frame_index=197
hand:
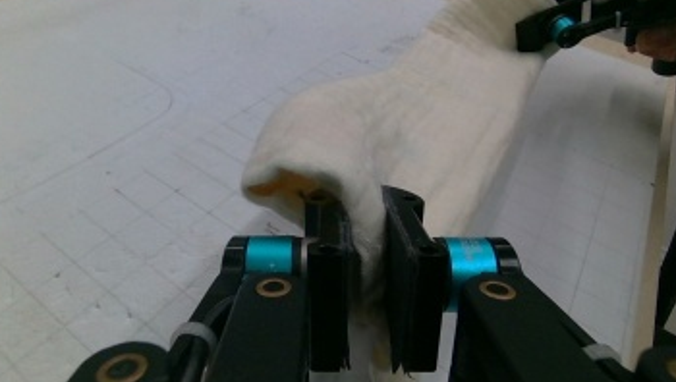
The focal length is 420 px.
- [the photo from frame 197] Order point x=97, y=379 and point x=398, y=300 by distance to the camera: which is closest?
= point x=97, y=379
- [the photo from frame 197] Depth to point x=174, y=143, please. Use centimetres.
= 24.5
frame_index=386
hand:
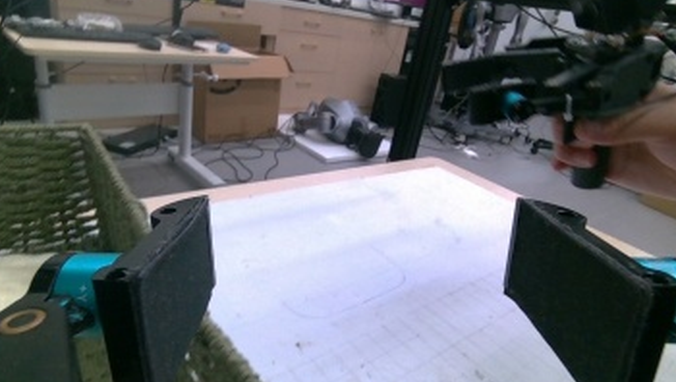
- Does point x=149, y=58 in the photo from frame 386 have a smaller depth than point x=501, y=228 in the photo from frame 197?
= no
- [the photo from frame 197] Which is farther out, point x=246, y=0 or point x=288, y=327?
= point x=246, y=0
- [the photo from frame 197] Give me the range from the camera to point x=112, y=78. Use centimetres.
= 28.6
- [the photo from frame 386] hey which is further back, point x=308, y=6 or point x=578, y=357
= point x=308, y=6
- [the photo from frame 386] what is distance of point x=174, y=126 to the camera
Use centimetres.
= 238.2
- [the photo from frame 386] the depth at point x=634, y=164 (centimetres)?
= 31.8
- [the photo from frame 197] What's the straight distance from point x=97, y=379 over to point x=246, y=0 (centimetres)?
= 41.9
